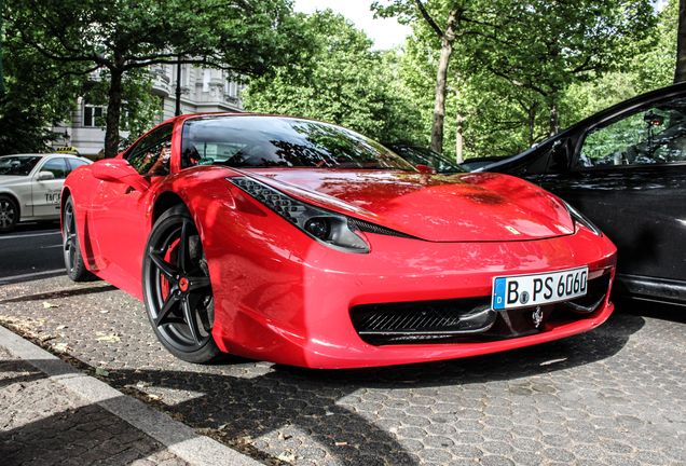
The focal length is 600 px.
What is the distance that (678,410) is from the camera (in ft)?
7.75

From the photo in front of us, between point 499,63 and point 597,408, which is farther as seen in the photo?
point 499,63

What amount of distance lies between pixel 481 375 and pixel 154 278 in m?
1.74

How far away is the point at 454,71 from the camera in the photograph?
25688 mm

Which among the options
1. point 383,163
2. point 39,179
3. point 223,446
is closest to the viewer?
point 223,446

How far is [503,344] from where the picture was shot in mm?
2455

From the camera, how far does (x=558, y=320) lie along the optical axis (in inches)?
110

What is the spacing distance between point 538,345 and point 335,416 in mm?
1460

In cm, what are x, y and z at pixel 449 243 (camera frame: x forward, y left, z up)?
(247, -44, -4)

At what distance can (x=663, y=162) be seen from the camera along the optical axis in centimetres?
368

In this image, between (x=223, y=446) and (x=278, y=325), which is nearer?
(x=223, y=446)

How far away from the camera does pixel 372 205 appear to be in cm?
265

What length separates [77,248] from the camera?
15.4 ft

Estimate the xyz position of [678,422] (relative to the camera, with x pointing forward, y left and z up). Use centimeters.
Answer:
(224, -126, -71)

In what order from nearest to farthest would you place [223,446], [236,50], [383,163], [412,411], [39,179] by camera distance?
[223,446] < [412,411] < [383,163] < [39,179] < [236,50]

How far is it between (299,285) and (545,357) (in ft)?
4.86

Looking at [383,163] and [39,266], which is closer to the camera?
[383,163]

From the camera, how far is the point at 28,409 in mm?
2297

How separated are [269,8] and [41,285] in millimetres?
16210

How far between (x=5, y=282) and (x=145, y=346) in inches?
104

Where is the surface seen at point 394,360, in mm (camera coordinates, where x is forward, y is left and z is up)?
(2330, -201, -500)

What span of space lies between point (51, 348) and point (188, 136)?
4.53ft

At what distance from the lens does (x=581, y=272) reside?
8.88 ft
